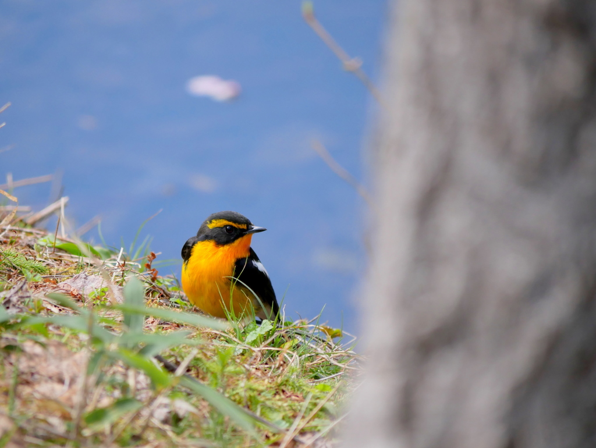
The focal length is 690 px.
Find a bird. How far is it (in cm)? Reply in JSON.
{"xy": [226, 269], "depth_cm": 40.3}
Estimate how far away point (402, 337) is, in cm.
20.7
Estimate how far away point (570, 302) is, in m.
0.201
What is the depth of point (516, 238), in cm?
20.2
